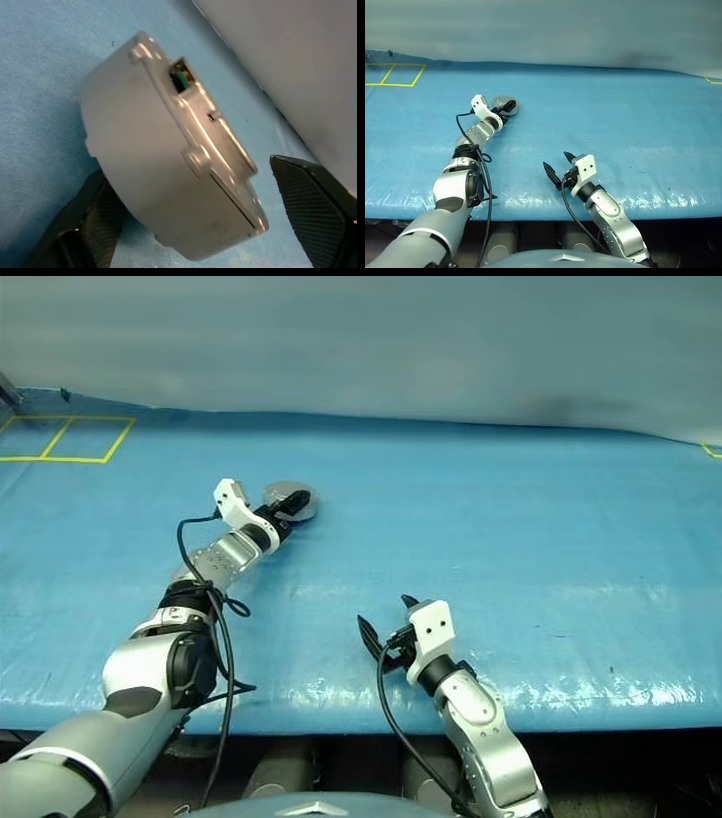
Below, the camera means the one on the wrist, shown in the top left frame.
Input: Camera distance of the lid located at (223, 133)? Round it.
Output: 8 centimeters
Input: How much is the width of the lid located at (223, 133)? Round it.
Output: 5 centimeters
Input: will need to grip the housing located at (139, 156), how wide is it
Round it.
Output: 5 centimeters
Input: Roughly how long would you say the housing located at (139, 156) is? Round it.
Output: 9 centimeters
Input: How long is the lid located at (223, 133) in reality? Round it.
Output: 9 centimeters
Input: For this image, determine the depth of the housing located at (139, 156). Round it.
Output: 7 centimeters
